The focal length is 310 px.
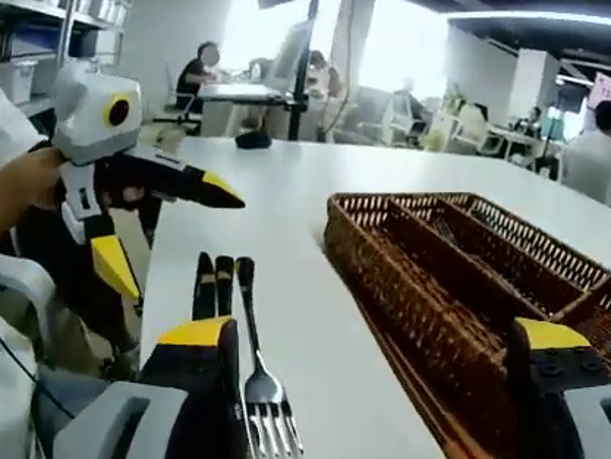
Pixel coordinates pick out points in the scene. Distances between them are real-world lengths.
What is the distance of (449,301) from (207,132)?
2773 millimetres

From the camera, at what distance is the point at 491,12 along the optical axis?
3030 millimetres

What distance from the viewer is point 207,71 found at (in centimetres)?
305.4

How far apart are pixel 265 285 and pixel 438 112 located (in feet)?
13.167

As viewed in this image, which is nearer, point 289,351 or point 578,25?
point 289,351

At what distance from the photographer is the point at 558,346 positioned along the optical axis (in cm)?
7.1

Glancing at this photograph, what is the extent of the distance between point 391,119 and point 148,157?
12.274 ft

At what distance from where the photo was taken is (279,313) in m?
0.248

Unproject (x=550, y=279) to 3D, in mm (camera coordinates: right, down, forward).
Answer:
(241, 60, 240)

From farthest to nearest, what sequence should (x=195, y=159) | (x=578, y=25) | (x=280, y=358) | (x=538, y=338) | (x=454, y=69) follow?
(x=454, y=69) > (x=578, y=25) > (x=195, y=159) > (x=280, y=358) > (x=538, y=338)

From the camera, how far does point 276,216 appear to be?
0.402 metres

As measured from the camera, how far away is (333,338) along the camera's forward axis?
229 mm

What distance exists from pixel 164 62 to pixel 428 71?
12.613 feet

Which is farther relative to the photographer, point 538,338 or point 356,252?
point 356,252

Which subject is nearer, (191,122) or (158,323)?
(158,323)

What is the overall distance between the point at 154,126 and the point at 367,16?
3.230m

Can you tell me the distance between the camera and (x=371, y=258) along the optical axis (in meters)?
0.261

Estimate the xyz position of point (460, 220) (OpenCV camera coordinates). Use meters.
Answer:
(0.196, -0.008, 0.361)

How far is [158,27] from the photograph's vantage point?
306.6cm

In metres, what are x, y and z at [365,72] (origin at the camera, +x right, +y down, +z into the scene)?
(0.782, -2.187, 3.887)

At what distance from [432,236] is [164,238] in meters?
0.286

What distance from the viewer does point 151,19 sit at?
118.15 inches

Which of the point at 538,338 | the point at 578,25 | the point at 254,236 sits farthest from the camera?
the point at 578,25
